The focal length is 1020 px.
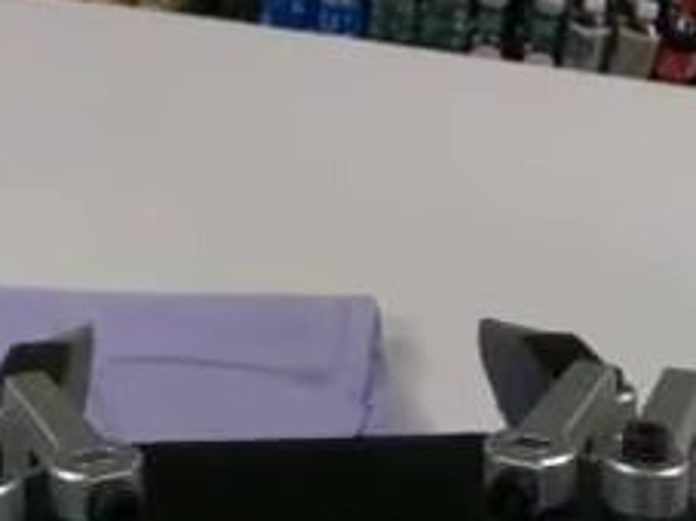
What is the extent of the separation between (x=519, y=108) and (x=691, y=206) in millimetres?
119

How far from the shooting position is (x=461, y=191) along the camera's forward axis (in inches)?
19.72

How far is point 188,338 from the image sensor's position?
14.95 inches

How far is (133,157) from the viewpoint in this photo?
0.48 metres

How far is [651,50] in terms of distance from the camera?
56.64 inches

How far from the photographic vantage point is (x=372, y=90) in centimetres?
58.0

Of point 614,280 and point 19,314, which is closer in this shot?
point 19,314

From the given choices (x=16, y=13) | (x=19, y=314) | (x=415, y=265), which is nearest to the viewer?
(x=19, y=314)

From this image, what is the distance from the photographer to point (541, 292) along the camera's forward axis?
43.8cm

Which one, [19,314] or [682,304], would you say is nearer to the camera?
[19,314]

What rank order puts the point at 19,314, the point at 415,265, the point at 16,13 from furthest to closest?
the point at 16,13, the point at 415,265, the point at 19,314

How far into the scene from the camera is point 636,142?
569mm

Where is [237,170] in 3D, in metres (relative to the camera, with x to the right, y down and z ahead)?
(-0.054, -0.044, 0.489)

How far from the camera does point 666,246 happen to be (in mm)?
482

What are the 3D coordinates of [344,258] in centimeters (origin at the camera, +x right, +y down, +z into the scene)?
(-0.2, -0.1, 44.0)

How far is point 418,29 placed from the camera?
147.2 centimetres

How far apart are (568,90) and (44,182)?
32.2cm

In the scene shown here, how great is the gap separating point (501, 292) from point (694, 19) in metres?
1.14

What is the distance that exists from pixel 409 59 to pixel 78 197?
248 millimetres

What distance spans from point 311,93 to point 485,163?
0.11 meters

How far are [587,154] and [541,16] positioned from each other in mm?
934

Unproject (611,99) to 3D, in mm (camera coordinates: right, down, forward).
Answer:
(158, -98, 613)
